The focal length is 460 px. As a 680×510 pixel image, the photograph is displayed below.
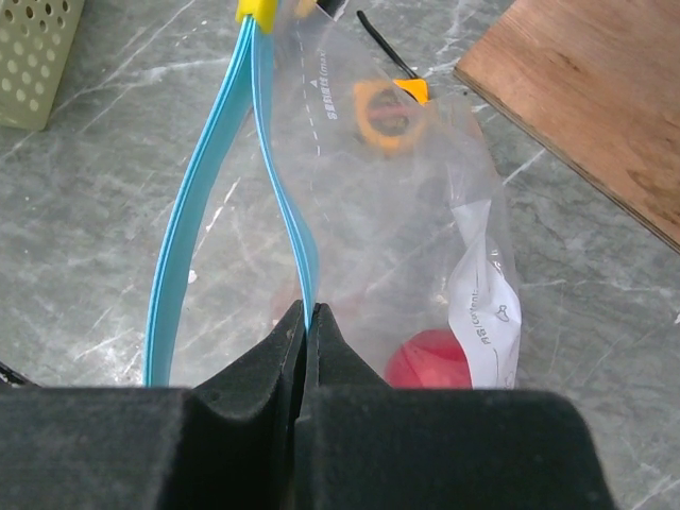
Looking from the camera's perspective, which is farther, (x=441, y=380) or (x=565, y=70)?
(x=565, y=70)

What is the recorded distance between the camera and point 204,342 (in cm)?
34.7

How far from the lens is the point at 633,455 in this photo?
32.3 centimetres

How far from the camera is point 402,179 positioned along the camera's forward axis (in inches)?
14.23

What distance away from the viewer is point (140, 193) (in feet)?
1.21

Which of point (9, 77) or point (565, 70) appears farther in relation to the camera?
point (565, 70)

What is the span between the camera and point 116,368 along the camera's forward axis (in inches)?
13.63

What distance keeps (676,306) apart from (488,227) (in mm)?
145

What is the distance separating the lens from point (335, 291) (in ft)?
1.14

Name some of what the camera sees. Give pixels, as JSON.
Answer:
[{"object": "zipper", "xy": [188, 213]}]

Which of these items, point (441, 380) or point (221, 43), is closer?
point (441, 380)

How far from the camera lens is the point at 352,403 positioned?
33 millimetres

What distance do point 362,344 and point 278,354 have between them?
248mm

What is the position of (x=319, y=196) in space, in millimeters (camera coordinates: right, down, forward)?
(-17, -46, 363)

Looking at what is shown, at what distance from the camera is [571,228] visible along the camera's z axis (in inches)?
13.74

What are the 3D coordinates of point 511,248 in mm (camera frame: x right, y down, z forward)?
(126, -5, 343)

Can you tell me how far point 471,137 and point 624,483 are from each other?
26.9 centimetres

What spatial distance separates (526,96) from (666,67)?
10.7 centimetres
